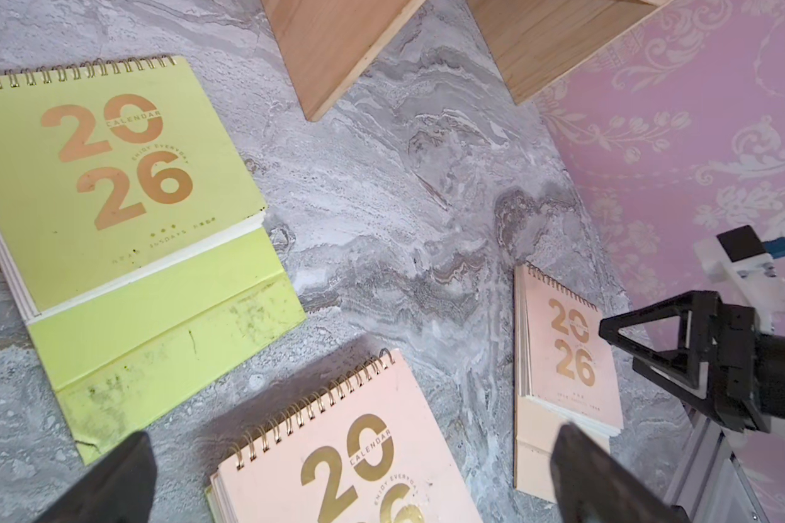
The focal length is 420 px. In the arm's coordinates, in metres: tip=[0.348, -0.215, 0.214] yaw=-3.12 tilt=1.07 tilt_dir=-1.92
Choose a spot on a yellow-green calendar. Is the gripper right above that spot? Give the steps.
Yellow-green calendar: at (119, 202)
Going straight down, the gripper lands at: (160, 449)
Gap right in the image ≈ -0.054 m
Gap up in the image ≈ 0.129 m
Image right, in the arm's axes = (cos(yaw), sin(yaw)) = (cos(-3.12), sin(-3.12)) = (-1.000, -0.022)
Image up, in the arm's axes = (-sin(yaw), cos(yaw)) = (0.022, -1.000)
Move = gap right × image right + gap up × image up = -0.054 × (-1.000, -0.022) + 0.129 × (0.022, -1.000) = (0.057, -0.128) m
Target = tip + move = (0.348, -0.215) + (0.057, -0.128) = (0.405, -0.343) m
Length of the move = √(0.057² + (-0.128)²) = 0.140 m
Lined up (within 0.02 m)? 0.140 ≥ 0.02, so no
